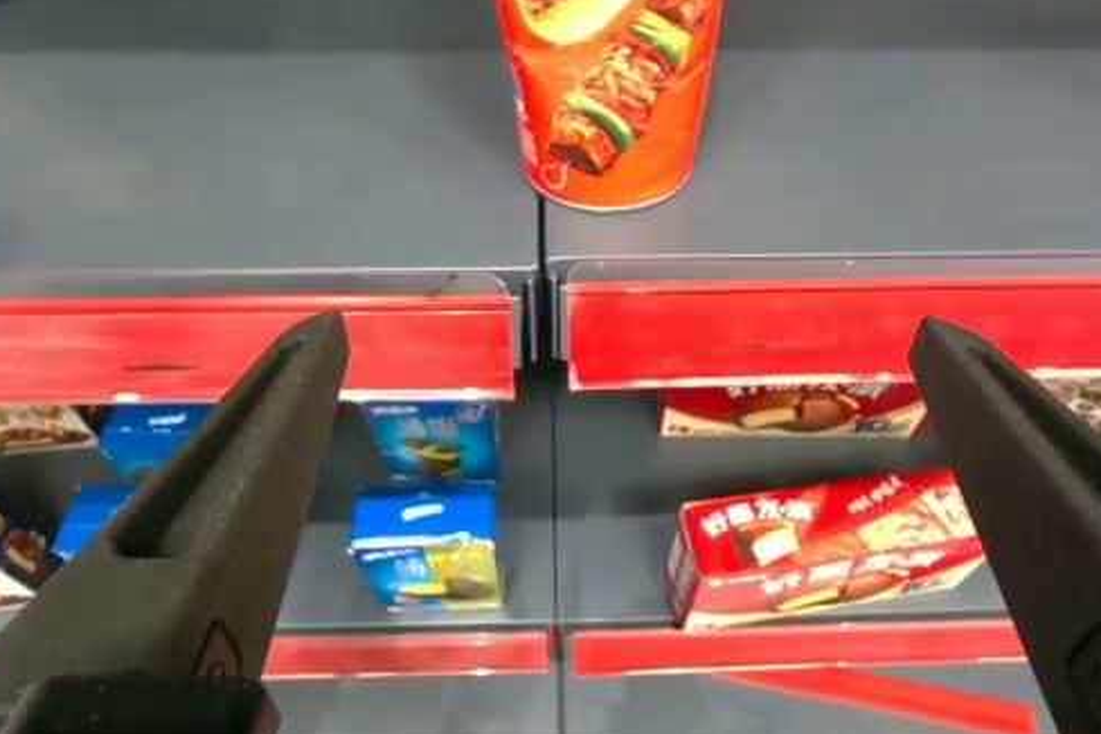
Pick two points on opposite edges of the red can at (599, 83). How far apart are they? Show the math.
Real size ~ 6.9 cm
Endpoints: (516, 83), (710, 83)
Apparent size = 710 - 516 = 194 px
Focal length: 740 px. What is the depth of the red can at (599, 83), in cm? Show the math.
Distance from the camera = focal length * real size / apparent size = 740 * 6.9 / 194 = 26.3 cm
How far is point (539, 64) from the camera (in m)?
0.248
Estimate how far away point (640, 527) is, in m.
0.602
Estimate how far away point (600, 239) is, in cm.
27.8
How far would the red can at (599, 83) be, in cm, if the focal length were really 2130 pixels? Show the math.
Distance from the camera = focal length * real size / apparent size = 2130 * 6.9 / 194 = 75.8 cm
